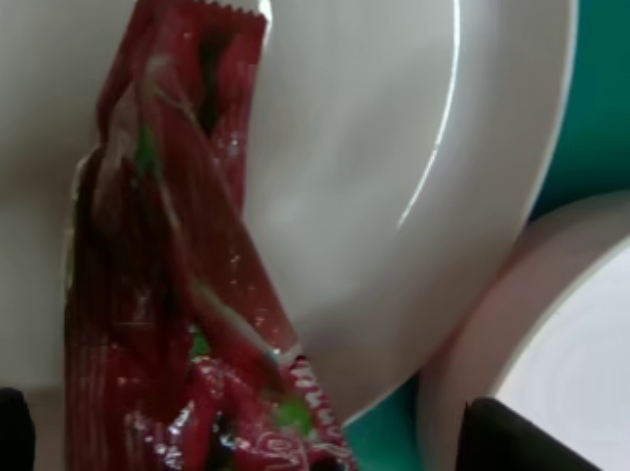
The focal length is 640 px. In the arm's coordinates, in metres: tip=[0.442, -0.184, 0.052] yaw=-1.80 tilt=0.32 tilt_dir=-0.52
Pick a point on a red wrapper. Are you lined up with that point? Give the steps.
Red wrapper: pixel (210, 462)
Spot straight below the gripper: (240, 421)
Offset right in the picture ≈ -0.005 m
Offset up in the picture ≈ -0.006 m
Picture right, in the arm's axes = (cos(yaw), sin(yaw)) = (cos(-1.80), sin(-1.80)) = (-0.227, -0.974)
Picture up, in the arm's axes = (-sin(yaw), cos(yaw)) = (0.974, -0.227)
Move = offset right × picture right + offset up × picture up = -0.005 × (-0.227, -0.974) + (-0.006) × (0.974, -0.227) = (-0.005, 0.006) m
Target = tip + move = (0.442, -0.184) + (-0.005, 0.006) = (0.437, -0.178) m
Length of the move = √((-0.005)² + 0.006²) = 0.008 m
Lined up (within 0.02 m)? 0.008 < 0.02, so yes
